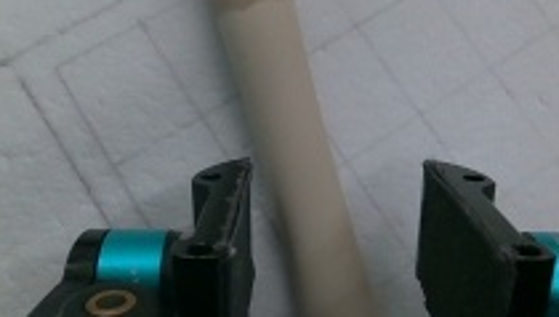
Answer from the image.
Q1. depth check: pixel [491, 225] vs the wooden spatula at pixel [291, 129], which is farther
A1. I think the wooden spatula at pixel [291, 129].

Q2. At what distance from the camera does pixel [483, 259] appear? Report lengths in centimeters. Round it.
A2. Approximately 7 centimeters.

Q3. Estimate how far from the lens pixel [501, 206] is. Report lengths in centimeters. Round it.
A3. Approximately 12 centimeters.

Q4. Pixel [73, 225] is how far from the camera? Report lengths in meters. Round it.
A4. That's 0.11 meters.

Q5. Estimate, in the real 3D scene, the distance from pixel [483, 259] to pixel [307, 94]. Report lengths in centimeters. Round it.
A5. About 6 centimeters, straight-line.

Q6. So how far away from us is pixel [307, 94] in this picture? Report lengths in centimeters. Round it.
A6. Approximately 12 centimeters.

